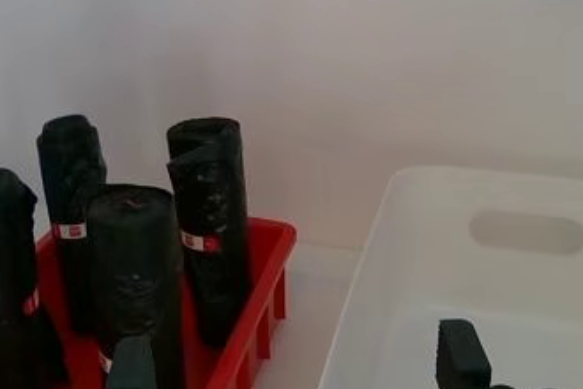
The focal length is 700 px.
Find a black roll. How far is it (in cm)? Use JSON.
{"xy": [205, 145], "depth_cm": 42.6}
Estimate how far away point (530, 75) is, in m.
0.517
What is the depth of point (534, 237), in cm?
49.3
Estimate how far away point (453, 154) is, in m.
0.558
